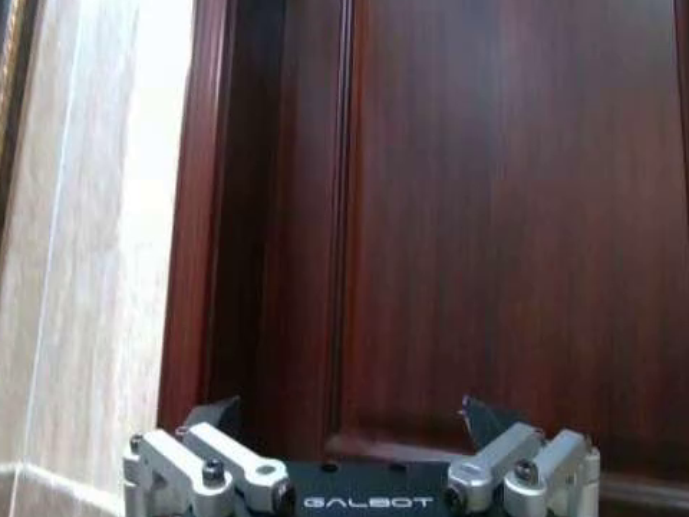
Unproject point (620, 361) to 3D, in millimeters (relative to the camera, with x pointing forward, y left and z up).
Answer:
(427, -248, -69)

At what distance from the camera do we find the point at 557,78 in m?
0.501

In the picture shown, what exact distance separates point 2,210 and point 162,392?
42.1cm

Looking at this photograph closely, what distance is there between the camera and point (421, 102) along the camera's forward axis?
58.6cm

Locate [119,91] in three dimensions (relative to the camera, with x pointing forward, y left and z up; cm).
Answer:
(78.2, 38.5, 21.4)

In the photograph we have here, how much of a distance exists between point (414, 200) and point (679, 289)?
0.269 m

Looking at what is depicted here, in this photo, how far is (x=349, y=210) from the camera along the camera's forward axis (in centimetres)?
61.6

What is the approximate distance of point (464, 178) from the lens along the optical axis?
539mm

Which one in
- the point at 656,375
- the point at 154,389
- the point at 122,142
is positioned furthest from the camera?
the point at 122,142

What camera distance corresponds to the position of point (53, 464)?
687 millimetres

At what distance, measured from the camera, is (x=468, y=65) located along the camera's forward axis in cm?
56.1

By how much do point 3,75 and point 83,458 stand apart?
1.615 feet

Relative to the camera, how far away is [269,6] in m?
0.694

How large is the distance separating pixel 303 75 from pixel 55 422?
554mm

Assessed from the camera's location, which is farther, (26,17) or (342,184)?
(26,17)

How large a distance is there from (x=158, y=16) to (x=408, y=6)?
41.5 centimetres

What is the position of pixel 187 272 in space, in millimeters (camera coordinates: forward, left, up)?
(602, 205, -13)

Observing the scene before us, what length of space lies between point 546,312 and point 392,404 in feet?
0.596

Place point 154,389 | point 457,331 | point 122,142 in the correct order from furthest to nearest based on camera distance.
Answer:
point 122,142 → point 154,389 → point 457,331

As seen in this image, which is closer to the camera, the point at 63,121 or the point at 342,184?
the point at 342,184

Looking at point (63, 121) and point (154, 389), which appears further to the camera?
point (63, 121)

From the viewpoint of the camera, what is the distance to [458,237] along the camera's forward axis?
531 mm

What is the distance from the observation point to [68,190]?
0.814m
